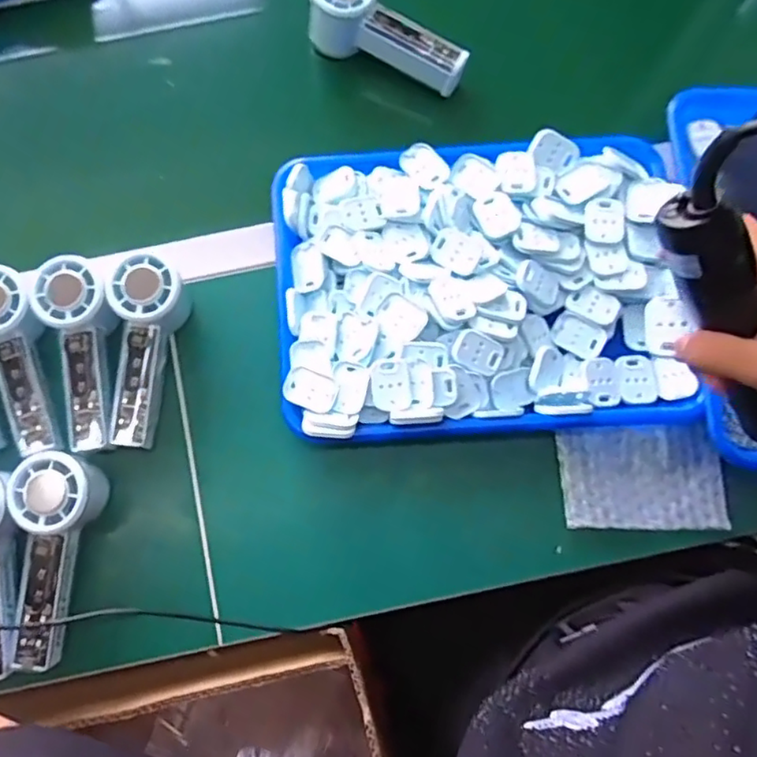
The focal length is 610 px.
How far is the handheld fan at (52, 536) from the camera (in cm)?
46.1
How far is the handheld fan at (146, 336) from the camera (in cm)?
50.3
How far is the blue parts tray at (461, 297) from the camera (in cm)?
50.8
